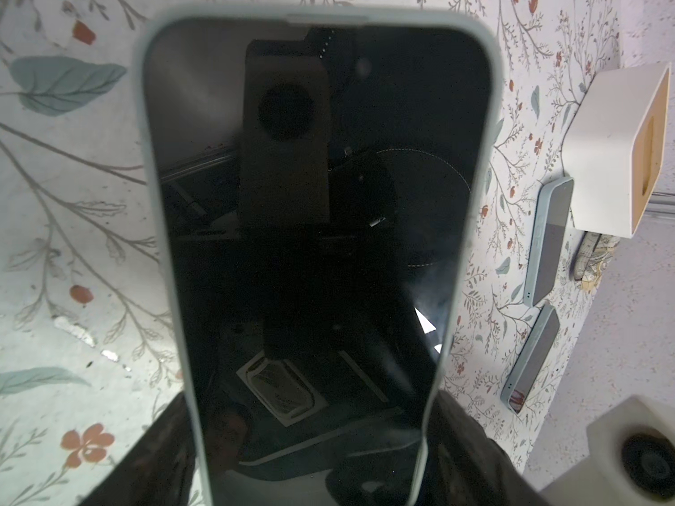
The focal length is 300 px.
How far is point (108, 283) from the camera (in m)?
0.118
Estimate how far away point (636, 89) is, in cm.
32.2
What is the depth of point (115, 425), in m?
0.130
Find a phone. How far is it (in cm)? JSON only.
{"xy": [540, 338], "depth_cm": 42.0}
